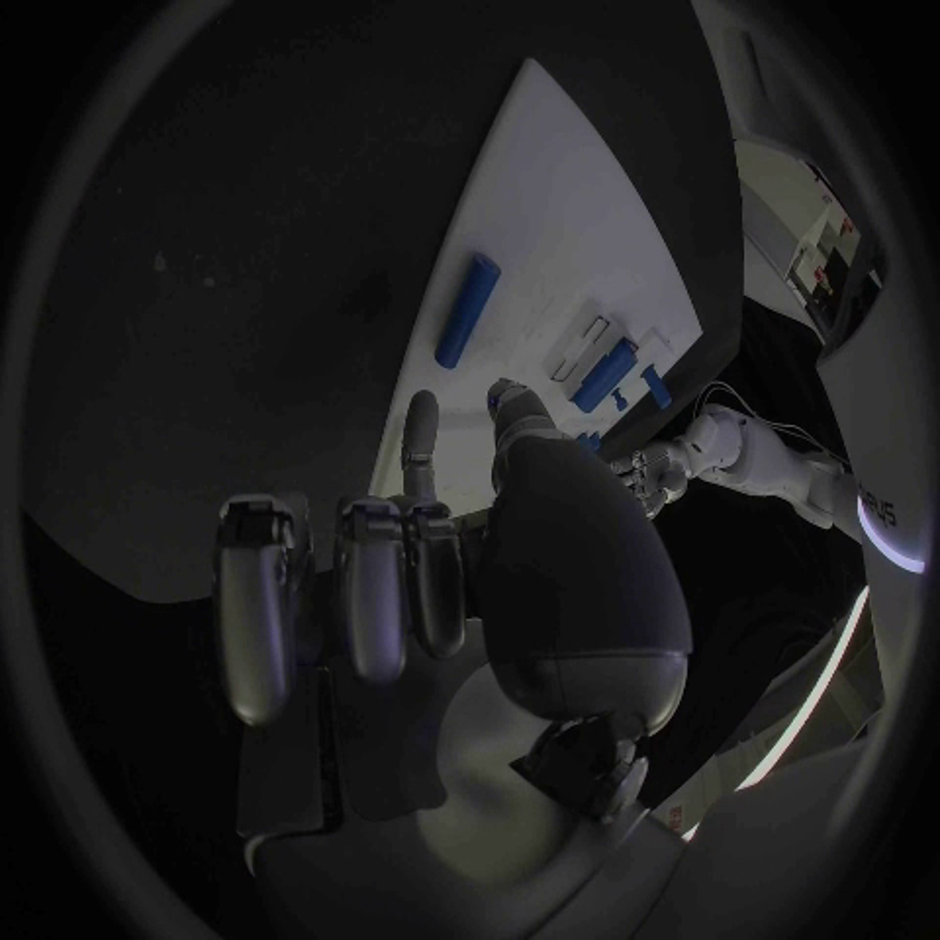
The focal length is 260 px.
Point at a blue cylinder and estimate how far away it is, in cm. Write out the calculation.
Location: (480, 279)
Endpoints: (445, 368), (489, 259)
Apparent span = √((489 - 445)² + (368 - 259)²) = 118 px
True span ≈ 5.0 cm
Distance = focal length × true span / apparent span = 260 × 5.0 / 118 = 11.0 cm
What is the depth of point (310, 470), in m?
0.185
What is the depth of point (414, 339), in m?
0.133
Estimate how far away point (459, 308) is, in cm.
11.5
